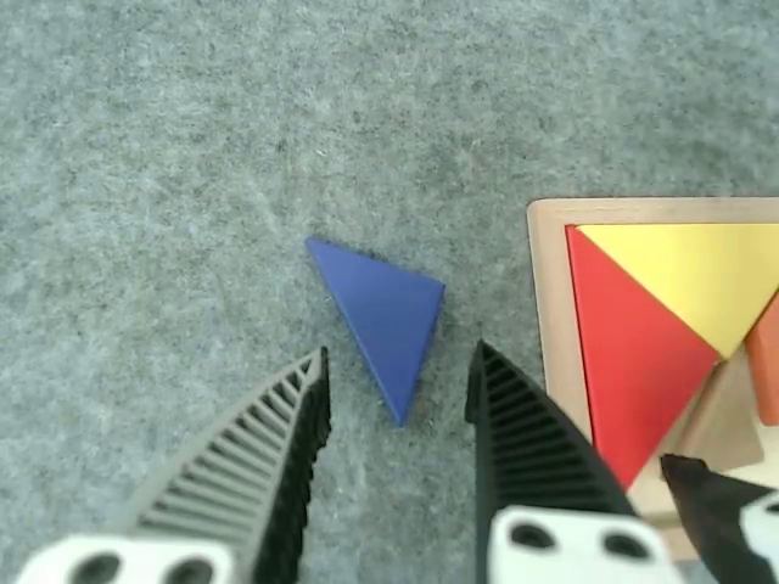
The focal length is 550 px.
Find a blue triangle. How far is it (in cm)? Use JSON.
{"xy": [379, 319], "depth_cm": 17.4}
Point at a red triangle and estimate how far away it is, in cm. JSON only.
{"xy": [621, 353], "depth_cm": 18.5}
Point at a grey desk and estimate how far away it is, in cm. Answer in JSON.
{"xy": [146, 121], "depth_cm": 18.9}
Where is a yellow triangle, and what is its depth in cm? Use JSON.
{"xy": [694, 275], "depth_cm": 19.5}
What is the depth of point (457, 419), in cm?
18.1
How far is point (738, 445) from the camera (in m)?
0.189
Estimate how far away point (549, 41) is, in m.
0.220
